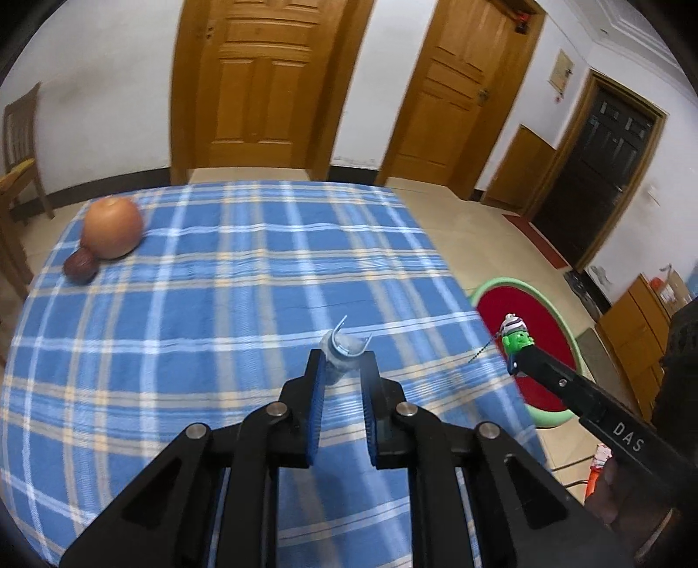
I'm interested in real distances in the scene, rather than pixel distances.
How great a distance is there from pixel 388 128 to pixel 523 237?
1546 millimetres

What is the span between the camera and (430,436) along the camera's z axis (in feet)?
0.212

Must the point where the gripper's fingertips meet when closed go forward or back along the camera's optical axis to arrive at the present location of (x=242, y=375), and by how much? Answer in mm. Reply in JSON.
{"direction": "forward", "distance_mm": 52}

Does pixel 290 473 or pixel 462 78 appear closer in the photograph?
pixel 290 473

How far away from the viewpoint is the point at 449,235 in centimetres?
158.8

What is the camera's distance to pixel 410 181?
2.030 meters

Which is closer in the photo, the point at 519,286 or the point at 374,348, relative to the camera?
the point at 374,348

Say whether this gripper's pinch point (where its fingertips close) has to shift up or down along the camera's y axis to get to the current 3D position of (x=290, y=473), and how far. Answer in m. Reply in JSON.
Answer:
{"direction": "down", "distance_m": 0.086}

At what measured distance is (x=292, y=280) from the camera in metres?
0.257

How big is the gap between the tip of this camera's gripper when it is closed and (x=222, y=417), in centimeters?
10.4

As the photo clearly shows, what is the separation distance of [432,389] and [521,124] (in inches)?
97.17

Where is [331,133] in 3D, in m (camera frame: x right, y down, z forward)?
(-0.086, -0.912, 1.383)

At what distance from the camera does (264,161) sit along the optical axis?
1.579m

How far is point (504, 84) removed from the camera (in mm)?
1362

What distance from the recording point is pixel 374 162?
1.633 m

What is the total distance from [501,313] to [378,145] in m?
1.483

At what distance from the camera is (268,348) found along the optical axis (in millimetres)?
203

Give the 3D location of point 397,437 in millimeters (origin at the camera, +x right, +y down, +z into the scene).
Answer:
(15, 43, 68)

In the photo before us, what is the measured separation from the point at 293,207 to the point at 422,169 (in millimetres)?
2016

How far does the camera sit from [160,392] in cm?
15.2

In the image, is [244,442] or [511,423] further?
[511,423]

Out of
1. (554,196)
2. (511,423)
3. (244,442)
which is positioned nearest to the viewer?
(244,442)

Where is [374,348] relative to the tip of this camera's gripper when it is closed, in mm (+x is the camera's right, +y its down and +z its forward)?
(24, 16, 96)

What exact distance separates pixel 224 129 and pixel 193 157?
0.263 m

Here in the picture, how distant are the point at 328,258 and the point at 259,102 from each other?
5.098 feet

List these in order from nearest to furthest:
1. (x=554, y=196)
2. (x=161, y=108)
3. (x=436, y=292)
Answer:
(x=436, y=292) → (x=161, y=108) → (x=554, y=196)

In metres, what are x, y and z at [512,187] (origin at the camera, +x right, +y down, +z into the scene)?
(1.651, -1.003, 2.148)
